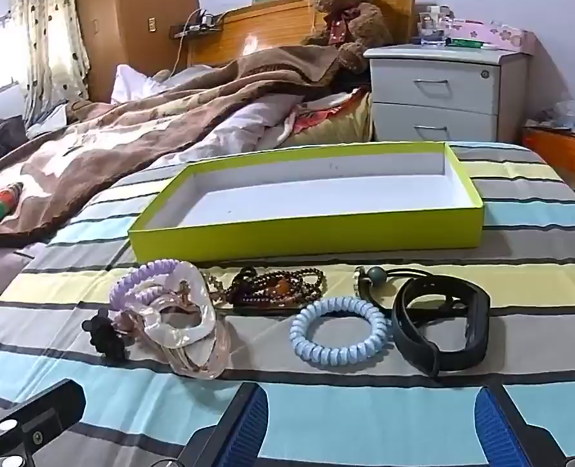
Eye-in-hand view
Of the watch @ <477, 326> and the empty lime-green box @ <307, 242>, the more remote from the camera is the empty lime-green box.
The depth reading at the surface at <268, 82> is 104.2 centimeters.
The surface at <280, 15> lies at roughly 172.2 centimeters from the camera.
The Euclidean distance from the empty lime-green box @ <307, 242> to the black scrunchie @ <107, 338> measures 15.4 centimeters.
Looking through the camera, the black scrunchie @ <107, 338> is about 23.2 centimeters away.
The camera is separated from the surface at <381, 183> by 38.1 centimeters.
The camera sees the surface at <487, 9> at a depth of 115.5 centimeters.
